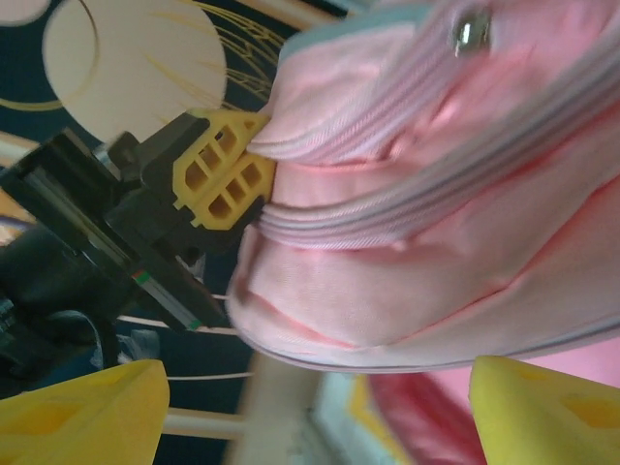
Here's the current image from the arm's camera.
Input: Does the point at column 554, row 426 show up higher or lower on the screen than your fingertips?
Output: lower
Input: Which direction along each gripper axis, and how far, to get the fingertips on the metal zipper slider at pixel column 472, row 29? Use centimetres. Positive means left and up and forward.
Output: -4.5, +7.7, +5.8
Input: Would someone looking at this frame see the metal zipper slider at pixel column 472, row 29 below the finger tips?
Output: no
